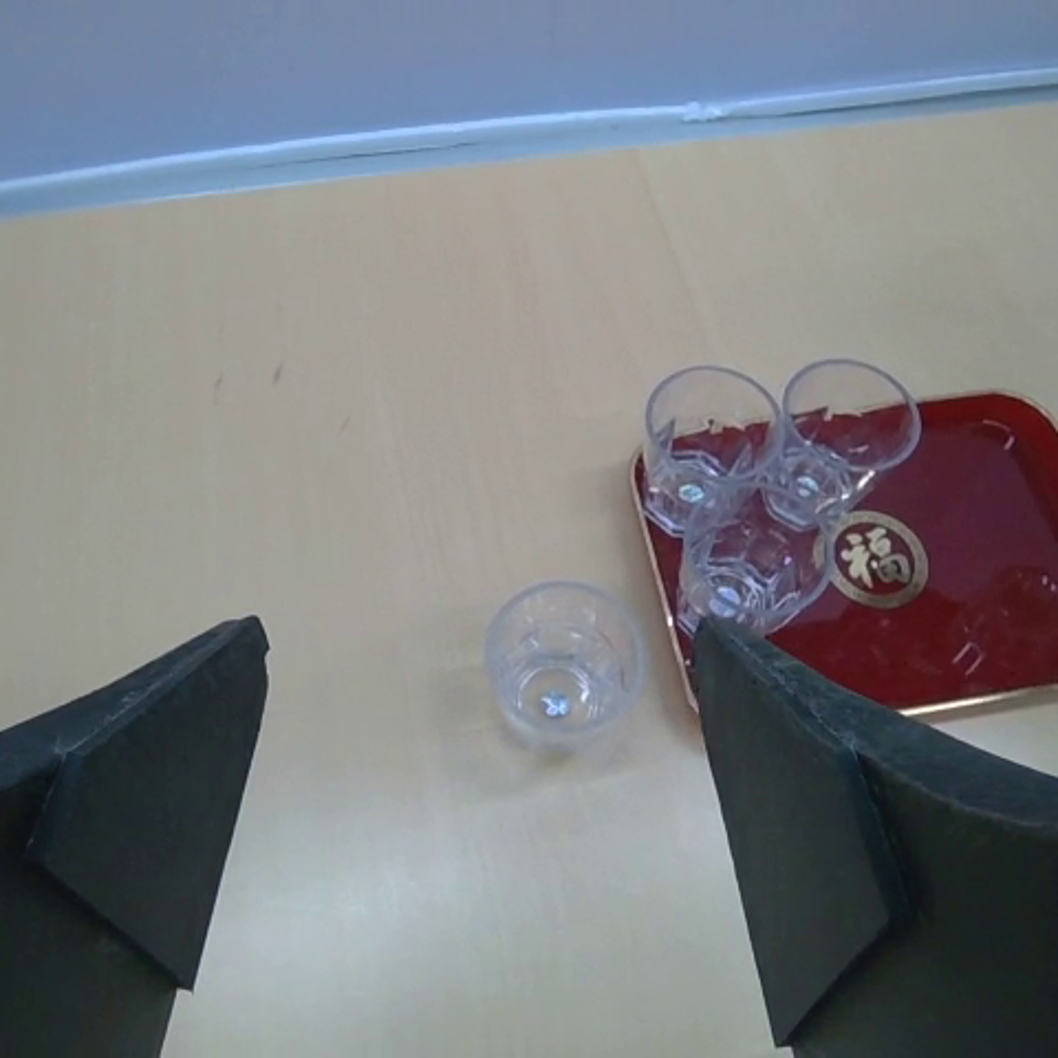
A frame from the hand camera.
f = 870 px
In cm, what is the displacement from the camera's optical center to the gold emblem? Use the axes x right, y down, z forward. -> 18.9, 1.0, 44.0
